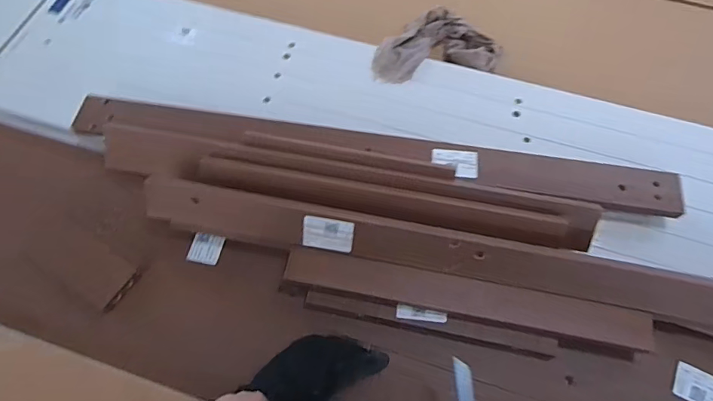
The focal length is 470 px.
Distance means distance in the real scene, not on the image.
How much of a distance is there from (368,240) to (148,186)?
277 millimetres

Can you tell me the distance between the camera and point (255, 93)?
0.73 m

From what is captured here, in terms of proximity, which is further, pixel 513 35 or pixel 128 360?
pixel 513 35

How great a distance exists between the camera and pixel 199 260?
24.18 inches

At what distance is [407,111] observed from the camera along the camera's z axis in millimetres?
726

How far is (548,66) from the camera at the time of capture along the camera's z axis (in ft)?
5.24

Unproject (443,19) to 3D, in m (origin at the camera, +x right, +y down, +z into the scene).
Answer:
(0.156, -0.324, 0.832)

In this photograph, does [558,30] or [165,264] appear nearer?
[165,264]

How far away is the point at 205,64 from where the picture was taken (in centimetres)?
76.0

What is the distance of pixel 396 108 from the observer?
72.9 centimetres

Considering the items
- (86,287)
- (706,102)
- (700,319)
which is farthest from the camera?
(706,102)

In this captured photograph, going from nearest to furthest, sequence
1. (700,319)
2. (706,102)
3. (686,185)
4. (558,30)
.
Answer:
(700,319) < (686,185) < (706,102) < (558,30)

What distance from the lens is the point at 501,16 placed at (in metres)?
1.55

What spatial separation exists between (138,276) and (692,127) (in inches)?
31.61

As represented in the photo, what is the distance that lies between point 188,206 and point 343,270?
0.687 feet

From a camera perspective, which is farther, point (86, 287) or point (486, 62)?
point (486, 62)

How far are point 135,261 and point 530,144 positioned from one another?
57.6cm

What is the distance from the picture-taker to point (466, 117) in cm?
71.9

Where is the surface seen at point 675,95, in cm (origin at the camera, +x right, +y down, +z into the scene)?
(95.1, -31.3, 138.7)

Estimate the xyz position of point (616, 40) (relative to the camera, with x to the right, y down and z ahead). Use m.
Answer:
(0.812, -0.500, 1.452)

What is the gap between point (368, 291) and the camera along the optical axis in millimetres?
576

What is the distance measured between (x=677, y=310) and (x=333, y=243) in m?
0.41

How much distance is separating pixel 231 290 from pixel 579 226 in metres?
0.44
